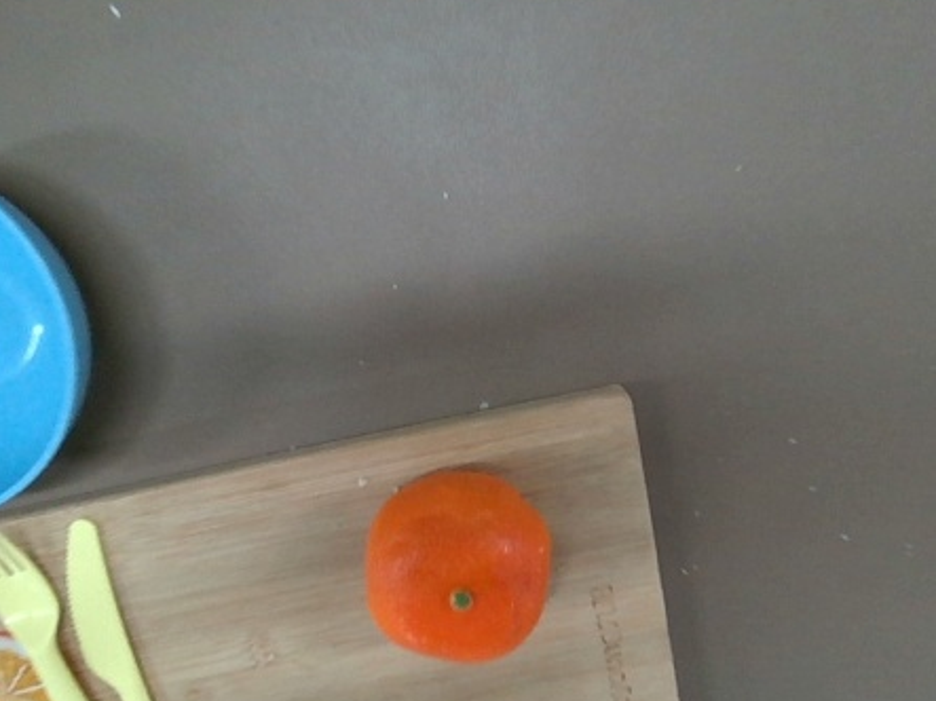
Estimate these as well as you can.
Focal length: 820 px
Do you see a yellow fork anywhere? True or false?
true
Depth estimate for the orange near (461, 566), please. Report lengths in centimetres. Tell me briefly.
It's 29.3 cm away.
